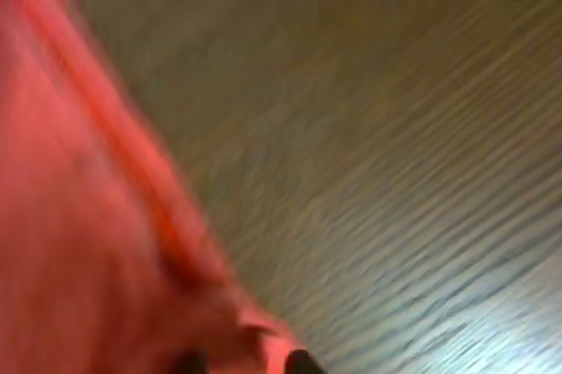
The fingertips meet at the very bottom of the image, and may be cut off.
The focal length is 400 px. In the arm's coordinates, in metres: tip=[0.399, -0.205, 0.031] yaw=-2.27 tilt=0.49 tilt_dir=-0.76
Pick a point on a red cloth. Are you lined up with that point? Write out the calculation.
Red cloth: at (1, 223)
Where the gripper would land: (241, 332)
Gap right in the image ≈ -0.081 m
Gap up in the image ≈ 0.035 m
Image right, in the arm's axes = (cos(yaw), sin(yaw)) = (cos(-2.27), sin(-2.27)) = (-0.644, -0.765)
Image up, in the arm's axes = (-sin(yaw), cos(yaw)) = (0.765, -0.644)
Move = gap right · image right + gap up · image up = -0.081 · (-0.644, -0.765) + 0.035 · (0.765, -0.644) = (0.079, 0.039) m
Goal = tip + move = (0.399, -0.205) + (0.079, 0.039) = (0.478, -0.166) m
Distance to move = √(0.079² + 0.039²) = 0.088 m
Lined up (within 0.02 m)? 0.088 ≥ 0.02, so no
